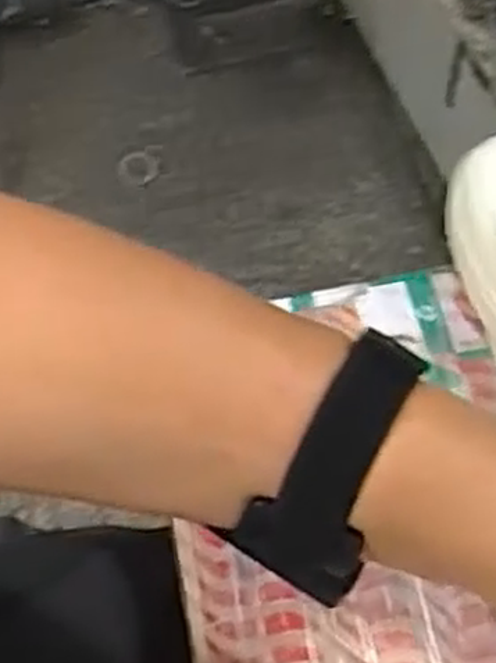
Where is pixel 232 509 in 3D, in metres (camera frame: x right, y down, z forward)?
(-0.005, 0.052, 0.297)

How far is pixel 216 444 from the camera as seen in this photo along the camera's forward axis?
0.278 m

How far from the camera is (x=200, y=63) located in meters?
1.560

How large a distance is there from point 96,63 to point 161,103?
0.128 meters

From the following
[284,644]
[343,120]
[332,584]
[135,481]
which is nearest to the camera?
[135,481]

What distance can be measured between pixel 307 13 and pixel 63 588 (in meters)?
1.221

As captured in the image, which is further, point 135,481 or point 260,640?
point 260,640

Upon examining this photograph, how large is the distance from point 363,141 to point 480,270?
3.290ft

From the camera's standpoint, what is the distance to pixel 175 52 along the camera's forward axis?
1.570 m

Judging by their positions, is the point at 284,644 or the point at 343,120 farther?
the point at 343,120

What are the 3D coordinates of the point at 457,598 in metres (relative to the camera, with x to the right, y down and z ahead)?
(0.100, 0.127, 0.479)

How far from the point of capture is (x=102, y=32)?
1.599m

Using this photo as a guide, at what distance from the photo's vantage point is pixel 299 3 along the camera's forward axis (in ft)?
5.201

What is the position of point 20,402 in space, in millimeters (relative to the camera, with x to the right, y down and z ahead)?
(-62, 19, 274)

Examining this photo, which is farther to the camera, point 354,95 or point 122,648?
point 354,95

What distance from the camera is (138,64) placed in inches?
61.90

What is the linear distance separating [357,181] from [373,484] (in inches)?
48.13

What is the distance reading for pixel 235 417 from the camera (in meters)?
0.276

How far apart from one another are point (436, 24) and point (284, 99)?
0.296m

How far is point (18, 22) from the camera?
1603 millimetres

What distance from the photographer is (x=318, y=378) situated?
284mm

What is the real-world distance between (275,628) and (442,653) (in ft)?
0.256

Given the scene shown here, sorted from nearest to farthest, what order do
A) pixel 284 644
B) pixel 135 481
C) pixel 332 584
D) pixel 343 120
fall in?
pixel 135 481
pixel 332 584
pixel 284 644
pixel 343 120
